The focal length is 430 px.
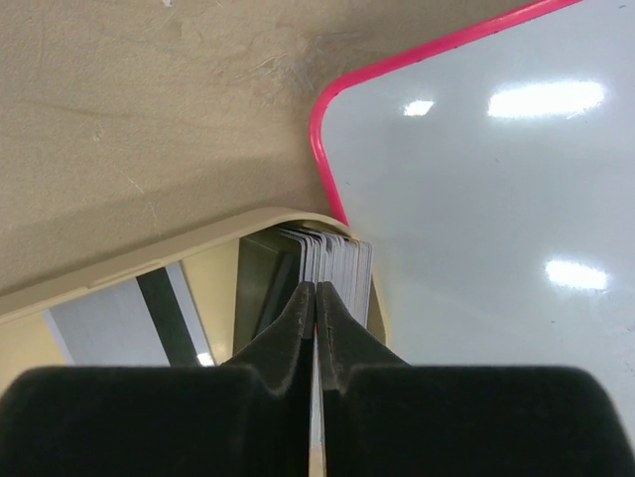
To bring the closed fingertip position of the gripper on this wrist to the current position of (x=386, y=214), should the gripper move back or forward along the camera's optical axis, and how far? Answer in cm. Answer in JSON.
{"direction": "forward", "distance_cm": 4.3}

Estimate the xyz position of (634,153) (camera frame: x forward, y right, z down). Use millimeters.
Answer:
(160, 119, -32)

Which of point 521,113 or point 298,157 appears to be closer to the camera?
point 521,113

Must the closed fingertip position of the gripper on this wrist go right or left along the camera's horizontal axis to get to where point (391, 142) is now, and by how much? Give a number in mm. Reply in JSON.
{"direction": "right", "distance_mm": 32}

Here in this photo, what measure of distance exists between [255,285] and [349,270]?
1.78 inches

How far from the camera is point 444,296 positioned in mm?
199

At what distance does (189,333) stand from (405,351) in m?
0.105

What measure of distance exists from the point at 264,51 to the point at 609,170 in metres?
0.154

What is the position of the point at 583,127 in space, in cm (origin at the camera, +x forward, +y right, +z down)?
(16.1, 10.1, -4.2)

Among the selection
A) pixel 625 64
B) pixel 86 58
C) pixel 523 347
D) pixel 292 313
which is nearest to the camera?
pixel 292 313

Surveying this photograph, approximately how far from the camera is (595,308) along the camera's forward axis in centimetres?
18.2

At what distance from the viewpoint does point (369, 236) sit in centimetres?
19.7

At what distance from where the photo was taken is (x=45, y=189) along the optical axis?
0.173m

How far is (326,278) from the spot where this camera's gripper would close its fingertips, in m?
0.019

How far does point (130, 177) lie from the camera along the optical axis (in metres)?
0.185

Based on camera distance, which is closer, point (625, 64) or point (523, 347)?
point (625, 64)

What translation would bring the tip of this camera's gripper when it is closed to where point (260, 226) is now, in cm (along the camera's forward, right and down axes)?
(2.5, -2.2, -2.3)

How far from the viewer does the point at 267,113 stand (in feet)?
0.674

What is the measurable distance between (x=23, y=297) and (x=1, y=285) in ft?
0.062

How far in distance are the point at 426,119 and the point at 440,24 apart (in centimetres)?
9.4

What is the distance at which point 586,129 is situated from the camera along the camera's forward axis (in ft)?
0.529

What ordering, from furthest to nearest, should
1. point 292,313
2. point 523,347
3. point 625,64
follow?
point 523,347, point 625,64, point 292,313

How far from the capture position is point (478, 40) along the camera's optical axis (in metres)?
0.162

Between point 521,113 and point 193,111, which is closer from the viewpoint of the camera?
point 521,113

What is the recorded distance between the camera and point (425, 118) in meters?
0.176

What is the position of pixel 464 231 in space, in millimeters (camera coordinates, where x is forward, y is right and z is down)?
(187, 64, -3)

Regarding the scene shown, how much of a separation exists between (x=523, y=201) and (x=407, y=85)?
0.220ft
